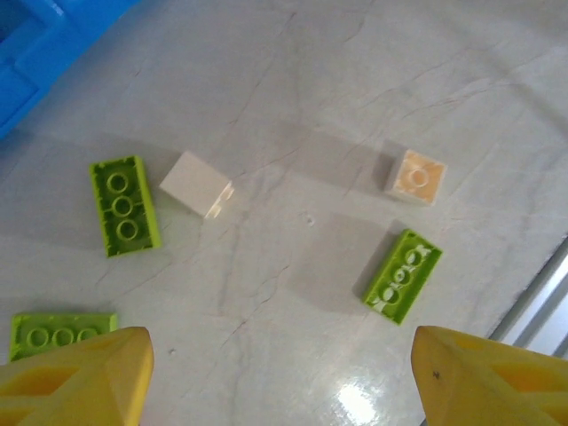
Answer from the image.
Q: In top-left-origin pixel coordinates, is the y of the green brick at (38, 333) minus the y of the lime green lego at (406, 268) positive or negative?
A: positive
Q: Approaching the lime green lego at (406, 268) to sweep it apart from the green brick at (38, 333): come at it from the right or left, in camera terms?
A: left
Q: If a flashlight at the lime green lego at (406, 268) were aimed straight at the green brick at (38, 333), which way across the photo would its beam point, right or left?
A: left
